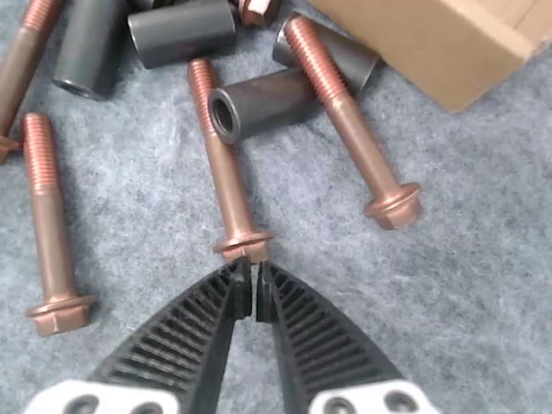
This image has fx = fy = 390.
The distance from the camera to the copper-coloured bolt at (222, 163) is 5.2 inches.
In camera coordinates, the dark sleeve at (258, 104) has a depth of 4.8 inches.
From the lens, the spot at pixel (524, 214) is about 5.7 inches away.
